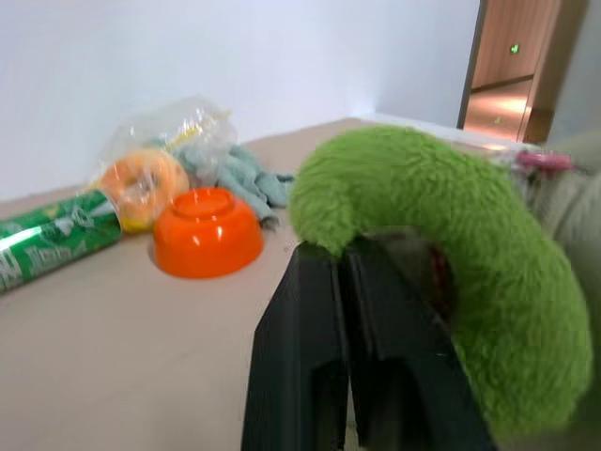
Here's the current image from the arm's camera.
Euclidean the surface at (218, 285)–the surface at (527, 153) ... 27.2 cm.
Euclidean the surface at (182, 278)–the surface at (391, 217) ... 27.9 cm.
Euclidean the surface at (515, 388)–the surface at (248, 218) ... 30.6 cm.
